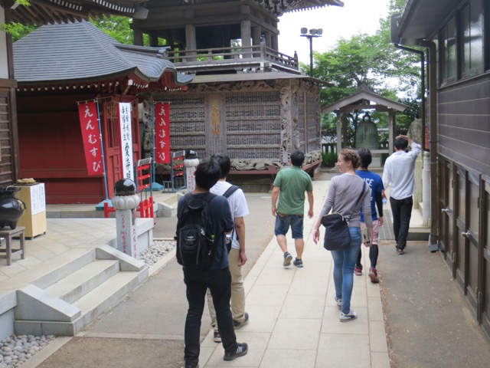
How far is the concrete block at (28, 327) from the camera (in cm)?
659.4
